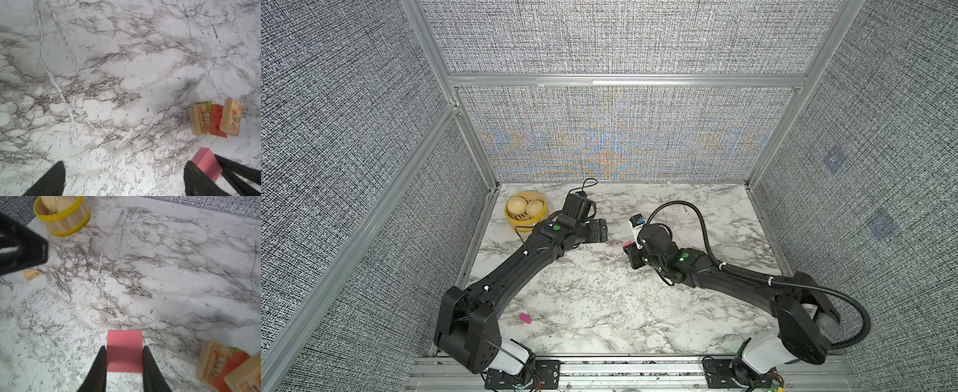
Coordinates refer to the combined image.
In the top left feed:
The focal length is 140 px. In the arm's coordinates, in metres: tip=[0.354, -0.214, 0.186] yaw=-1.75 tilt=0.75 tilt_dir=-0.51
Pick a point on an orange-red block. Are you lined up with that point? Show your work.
Orange-red block: pixel (216, 121)
Going straight down, the gripper lands at: (94, 141)
Offset right in the picture ≈ 0.232 m
Offset up in the picture ≈ 0.035 m
Picture right, in the arm's axes = (cos(yaw), sin(yaw)) = (cos(-1.75), sin(-1.75)) = (-0.178, -0.984)
Picture up, in the arm's axes = (-sin(yaw), cos(yaw)) = (0.984, -0.178)
Move = offset right * picture right + offset up * picture up = 0.232 * (-0.178, -0.984) + 0.035 * (0.984, -0.178) = (-0.007, -0.235) m
Target = tip + move = (0.354, -0.214) + (-0.007, -0.235) = (0.347, -0.449) m
Distance to move = sqrt((-0.007)^2 + (-0.235)^2) = 0.235 m
Lined up (within 0.02 m)? 0.235 >= 0.02, so no
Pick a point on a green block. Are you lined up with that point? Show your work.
Green block: pixel (206, 103)
Going straight down, the gripper lands at: (94, 141)
Offset right in the picture ≈ 0.251 m
Offset up in the picture ≈ 0.074 m
Picture right, in the arm's axes = (cos(yaw), sin(yaw)) = (cos(-1.75), sin(-1.75)) = (-0.178, -0.984)
Picture up, in the arm's axes = (-sin(yaw), cos(yaw)) = (0.984, -0.178)
Move = offset right * picture right + offset up * picture up = 0.251 * (-0.178, -0.984) + 0.074 * (0.984, -0.178) = (0.028, -0.260) m
Target = tip + move = (0.354, -0.214) + (0.028, -0.260) = (0.382, -0.474) m
Distance to move = sqrt(0.028^2 + (-0.260)^2) = 0.262 m
Lined up (within 0.02 m)? 0.262 >= 0.02, so no
